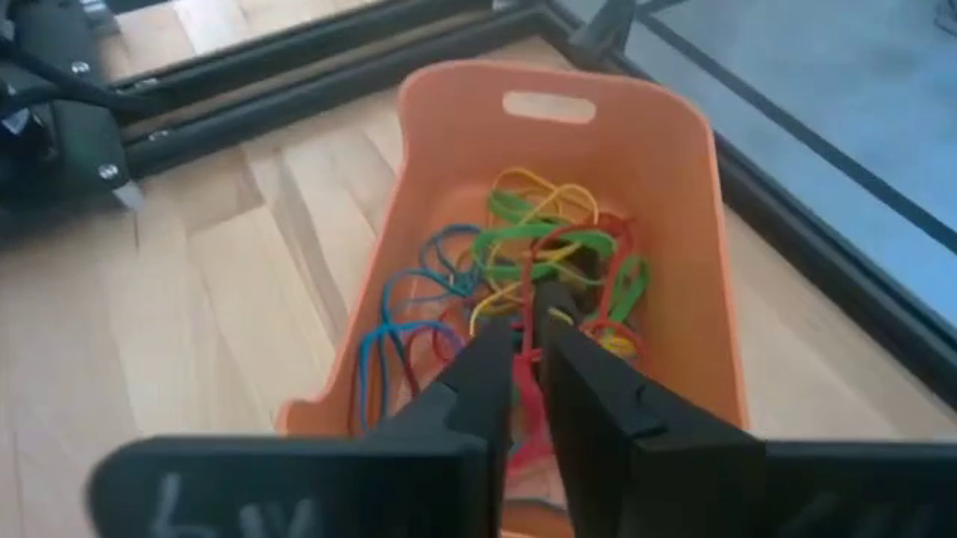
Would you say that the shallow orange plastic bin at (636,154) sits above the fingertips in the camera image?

Yep.

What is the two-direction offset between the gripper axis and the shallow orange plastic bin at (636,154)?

Aligning the claw with the shallow orange plastic bin at (636,154) in the gripper's frame takes 0.073 meters to the right and 0.022 meters up.

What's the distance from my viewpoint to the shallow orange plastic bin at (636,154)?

The camera is 0.253 meters from the shallow orange plastic bin at (636,154).

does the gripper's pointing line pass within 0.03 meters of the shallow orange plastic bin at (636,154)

nope

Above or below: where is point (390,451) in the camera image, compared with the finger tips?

In the camera image, point (390,451) is below the finger tips.

